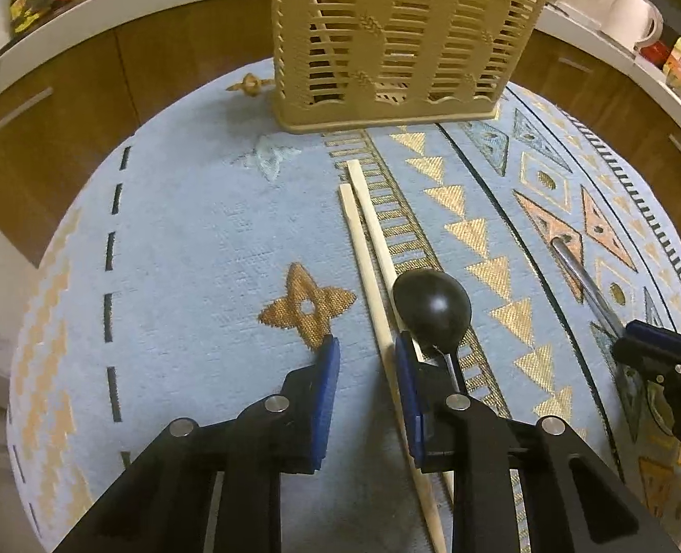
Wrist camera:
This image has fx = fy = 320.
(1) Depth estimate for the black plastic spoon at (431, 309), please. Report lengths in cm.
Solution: 13.2 cm from the camera.
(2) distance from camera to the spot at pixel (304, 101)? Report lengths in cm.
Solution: The spot at pixel (304, 101) sits about 18.0 cm away.
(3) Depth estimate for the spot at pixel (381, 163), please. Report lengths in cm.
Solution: That's 18.8 cm.
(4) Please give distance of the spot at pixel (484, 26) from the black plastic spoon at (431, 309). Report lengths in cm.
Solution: Around 18.7 cm, point to point.
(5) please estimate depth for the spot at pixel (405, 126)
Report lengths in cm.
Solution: About 20.9 cm from the camera.
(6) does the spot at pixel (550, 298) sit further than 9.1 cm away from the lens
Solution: Yep.
